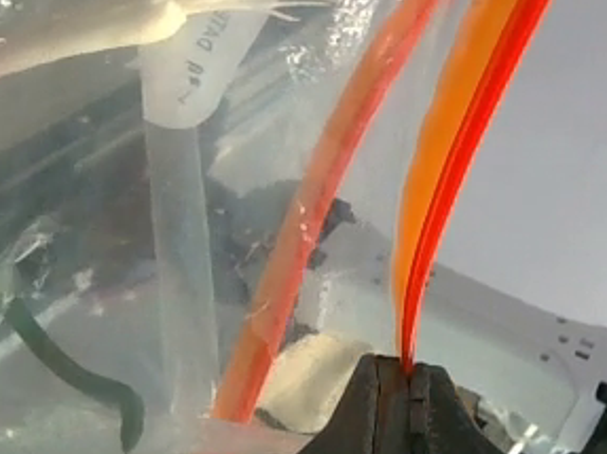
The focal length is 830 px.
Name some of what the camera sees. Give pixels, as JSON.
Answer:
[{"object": "toy spring onion", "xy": [64, 39]}, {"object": "zipper strip", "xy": [474, 60]}]

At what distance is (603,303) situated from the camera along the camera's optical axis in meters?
0.792

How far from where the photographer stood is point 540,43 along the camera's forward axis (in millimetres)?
695

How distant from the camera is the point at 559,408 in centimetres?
45.0

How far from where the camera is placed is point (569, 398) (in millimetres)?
445

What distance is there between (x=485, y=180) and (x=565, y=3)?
19.0 centimetres

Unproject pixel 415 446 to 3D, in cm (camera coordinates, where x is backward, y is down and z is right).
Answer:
(-9.3, 2.5, 1.3)

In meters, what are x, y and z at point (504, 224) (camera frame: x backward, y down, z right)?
(-0.802, -0.002, 0.198)

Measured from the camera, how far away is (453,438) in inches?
3.72

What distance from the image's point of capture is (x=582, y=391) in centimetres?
44.1

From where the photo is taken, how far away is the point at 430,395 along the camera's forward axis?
11.0 centimetres

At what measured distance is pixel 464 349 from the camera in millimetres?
469
